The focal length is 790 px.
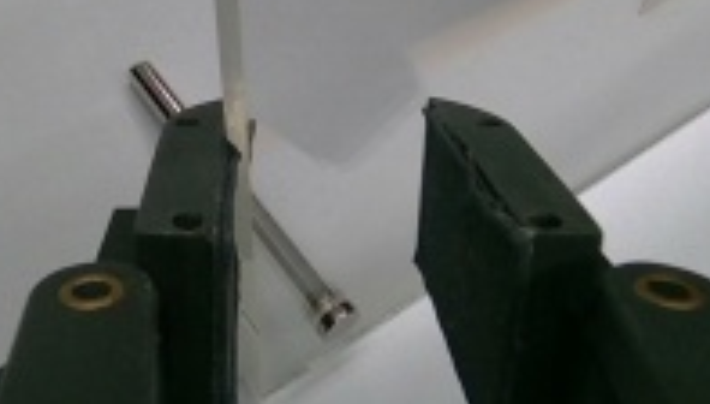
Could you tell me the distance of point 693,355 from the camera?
0.068 metres

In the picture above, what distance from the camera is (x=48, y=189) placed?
0.474ft

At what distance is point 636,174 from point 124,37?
11.5 cm

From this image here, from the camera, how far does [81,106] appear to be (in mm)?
154

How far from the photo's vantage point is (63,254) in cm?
14.0

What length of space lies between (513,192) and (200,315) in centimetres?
3.5

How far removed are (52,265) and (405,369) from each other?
66 millimetres

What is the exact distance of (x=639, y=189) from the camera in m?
0.176

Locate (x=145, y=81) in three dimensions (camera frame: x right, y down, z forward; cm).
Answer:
(-4.3, -2.4, 15.4)

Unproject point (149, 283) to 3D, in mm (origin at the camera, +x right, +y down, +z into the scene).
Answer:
(-19, 8, 72)

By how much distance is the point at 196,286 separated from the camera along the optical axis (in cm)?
7.7

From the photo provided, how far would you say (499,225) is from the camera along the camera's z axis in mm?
83

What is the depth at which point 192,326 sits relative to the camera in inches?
3.07

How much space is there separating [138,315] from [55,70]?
106 mm

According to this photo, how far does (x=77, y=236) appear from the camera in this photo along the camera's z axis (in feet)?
0.466

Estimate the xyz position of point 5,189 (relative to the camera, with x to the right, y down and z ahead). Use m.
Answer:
(-0.067, -0.002, 0.143)
